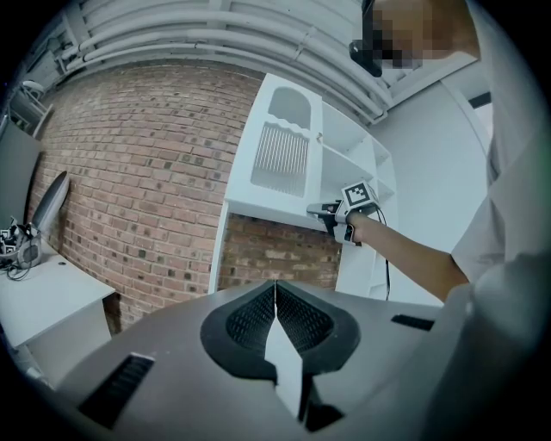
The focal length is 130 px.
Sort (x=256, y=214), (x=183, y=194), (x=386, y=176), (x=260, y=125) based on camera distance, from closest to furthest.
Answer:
(x=260, y=125), (x=256, y=214), (x=183, y=194), (x=386, y=176)

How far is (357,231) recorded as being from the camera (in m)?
0.295

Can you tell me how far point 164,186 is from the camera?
1.764 feet

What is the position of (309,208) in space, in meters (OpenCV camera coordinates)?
(0.109, -0.029, 0.400)

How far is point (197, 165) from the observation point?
1.977 ft

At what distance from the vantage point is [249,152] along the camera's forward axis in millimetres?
365

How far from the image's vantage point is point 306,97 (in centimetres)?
47.9

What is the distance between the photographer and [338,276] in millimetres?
741

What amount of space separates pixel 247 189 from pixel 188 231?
0.431 metres

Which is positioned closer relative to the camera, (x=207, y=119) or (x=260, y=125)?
(x=260, y=125)

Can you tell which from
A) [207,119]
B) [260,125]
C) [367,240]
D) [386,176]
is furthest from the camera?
[386,176]

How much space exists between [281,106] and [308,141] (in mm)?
189

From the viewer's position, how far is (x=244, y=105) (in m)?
0.719

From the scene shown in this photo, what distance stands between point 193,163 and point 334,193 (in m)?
0.855

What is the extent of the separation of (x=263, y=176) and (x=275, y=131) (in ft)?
0.611

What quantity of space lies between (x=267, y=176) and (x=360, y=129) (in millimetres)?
748

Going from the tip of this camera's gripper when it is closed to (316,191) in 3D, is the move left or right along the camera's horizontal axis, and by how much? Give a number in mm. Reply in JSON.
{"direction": "right", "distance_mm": 135}

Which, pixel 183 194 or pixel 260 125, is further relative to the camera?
pixel 183 194

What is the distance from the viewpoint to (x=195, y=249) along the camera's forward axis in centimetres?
57.2

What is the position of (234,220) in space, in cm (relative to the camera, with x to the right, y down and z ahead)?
(-20.5, 1.8, 64.6)

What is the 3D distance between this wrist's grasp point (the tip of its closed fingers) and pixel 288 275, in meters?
0.686

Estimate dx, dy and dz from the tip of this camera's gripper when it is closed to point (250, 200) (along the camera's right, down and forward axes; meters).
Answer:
(-0.077, -0.101, 0.246)

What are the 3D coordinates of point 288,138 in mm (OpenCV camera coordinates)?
(51, -287, 427)

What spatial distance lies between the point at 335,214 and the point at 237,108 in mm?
903

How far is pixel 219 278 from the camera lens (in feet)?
1.962

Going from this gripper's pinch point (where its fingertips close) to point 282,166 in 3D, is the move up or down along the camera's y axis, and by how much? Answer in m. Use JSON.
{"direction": "up", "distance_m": 0.220}

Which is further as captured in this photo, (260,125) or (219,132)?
(219,132)
